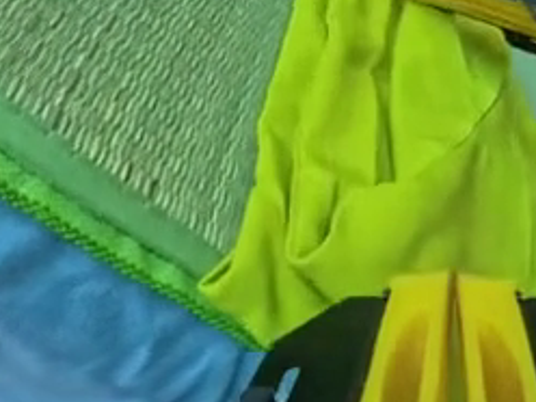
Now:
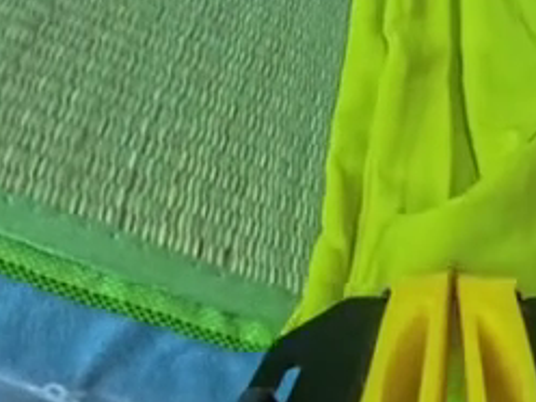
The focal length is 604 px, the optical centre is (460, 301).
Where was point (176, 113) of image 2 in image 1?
[128, 30]
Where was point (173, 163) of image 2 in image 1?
[117, 78]
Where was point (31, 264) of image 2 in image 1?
out of view
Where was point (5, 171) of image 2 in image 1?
out of view
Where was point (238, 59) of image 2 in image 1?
out of view
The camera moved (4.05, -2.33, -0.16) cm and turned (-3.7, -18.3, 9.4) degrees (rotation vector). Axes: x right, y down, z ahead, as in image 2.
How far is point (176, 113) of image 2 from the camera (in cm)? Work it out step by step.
Same point in image 1: (128, 30)
Lens distortion: too large to triangulate
Depth ≈ 22.5 cm
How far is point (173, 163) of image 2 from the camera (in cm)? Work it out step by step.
Same point in image 1: (117, 78)
Lens distortion: too large to triangulate
Depth ≈ 21.8 cm
